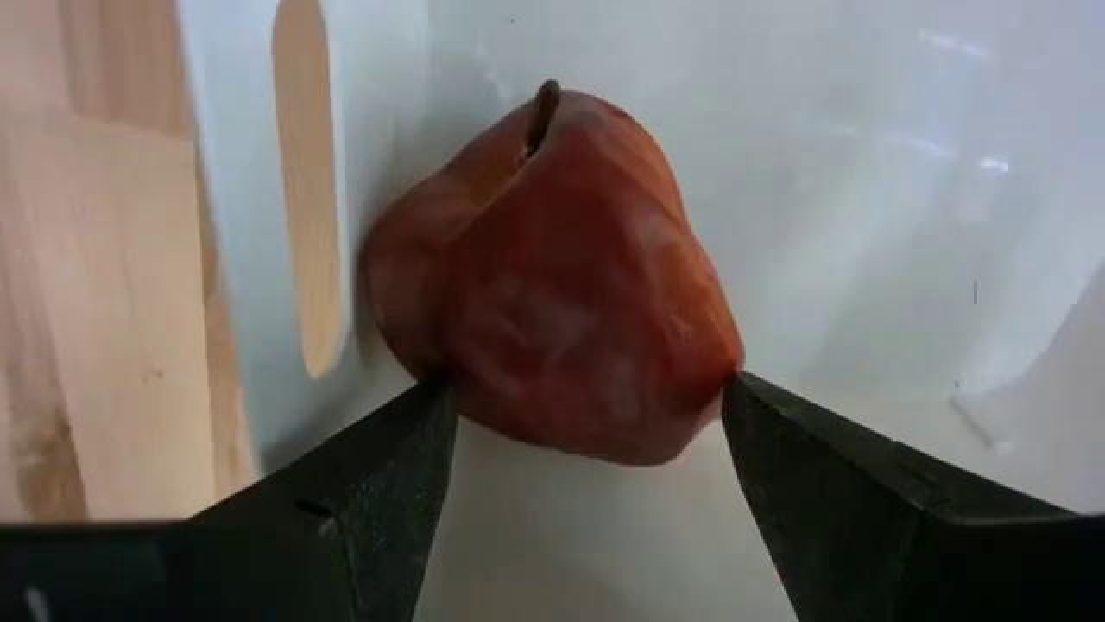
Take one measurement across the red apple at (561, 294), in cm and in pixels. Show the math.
Physical span ≈ 7.7 cm
Edges: (455, 158), (682, 449)
Span in the image = √((682 - 455)² + (449 - 158)²) = 369 px
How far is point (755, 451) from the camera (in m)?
0.097
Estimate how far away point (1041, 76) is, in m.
0.137
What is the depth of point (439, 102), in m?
0.136
